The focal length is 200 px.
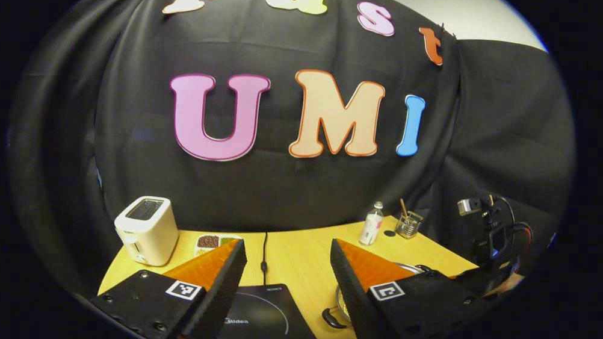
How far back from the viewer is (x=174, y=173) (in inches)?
20.66

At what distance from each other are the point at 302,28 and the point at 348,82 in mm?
265

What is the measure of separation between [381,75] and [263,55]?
43.2 cm

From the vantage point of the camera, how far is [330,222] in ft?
2.520

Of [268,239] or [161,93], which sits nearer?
[161,93]

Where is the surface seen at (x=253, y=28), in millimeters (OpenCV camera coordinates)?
(-145, -497, 432)

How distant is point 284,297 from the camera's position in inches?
13.20

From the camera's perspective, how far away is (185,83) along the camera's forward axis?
0.437 meters

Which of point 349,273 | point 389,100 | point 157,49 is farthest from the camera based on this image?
point 389,100

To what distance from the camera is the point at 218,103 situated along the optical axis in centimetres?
49.1

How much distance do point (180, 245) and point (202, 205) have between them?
0.599 feet

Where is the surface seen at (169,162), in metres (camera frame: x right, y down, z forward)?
(-0.419, -0.016, 0.509)

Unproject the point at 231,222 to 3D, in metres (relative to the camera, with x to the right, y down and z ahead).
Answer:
(-0.251, 0.224, 0.645)

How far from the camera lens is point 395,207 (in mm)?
846

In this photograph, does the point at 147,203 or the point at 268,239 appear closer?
the point at 147,203

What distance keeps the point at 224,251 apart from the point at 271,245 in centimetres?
52.8

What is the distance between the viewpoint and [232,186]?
0.595 m

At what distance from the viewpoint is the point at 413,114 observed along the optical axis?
69.2 cm

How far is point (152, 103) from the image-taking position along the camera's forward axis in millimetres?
428

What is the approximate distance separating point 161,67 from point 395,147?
92.6cm

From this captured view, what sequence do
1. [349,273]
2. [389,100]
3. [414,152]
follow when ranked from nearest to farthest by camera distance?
[349,273]
[389,100]
[414,152]

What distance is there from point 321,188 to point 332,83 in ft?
1.355

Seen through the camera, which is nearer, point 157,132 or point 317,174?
point 157,132
